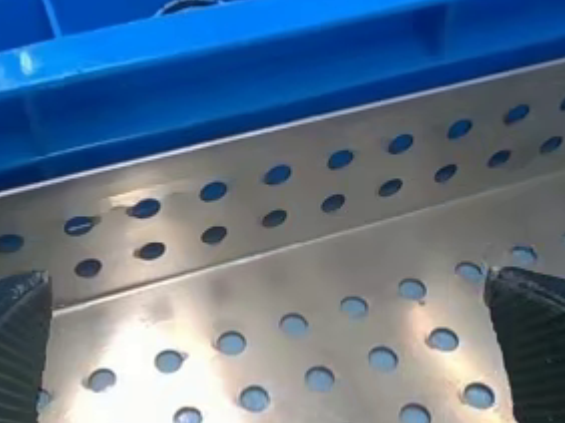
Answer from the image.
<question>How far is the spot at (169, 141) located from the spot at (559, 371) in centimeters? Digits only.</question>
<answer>10.7</answer>
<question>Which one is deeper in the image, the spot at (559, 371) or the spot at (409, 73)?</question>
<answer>spot at (409, 73)</answer>
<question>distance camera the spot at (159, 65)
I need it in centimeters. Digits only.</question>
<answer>15.6</answer>
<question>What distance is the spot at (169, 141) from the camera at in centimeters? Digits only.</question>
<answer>17.6</answer>
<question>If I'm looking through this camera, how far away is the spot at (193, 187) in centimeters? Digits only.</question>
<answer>17.3</answer>
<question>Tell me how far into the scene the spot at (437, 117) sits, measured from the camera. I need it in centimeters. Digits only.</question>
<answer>18.8</answer>
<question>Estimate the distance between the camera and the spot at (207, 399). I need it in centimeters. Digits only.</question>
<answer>17.3</answer>
